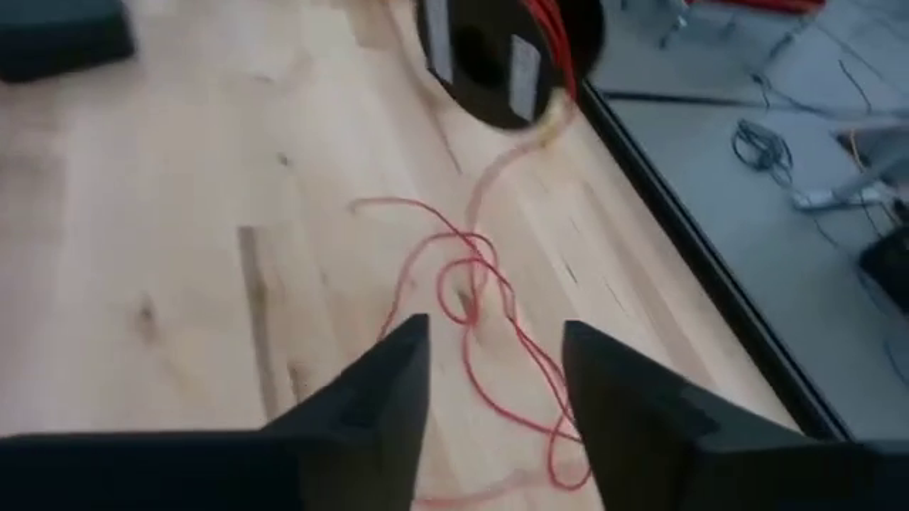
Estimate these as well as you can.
Q1. To aim the TCP right at the small black spool at column 485, row 43, is that up or down in the image?
A1. up

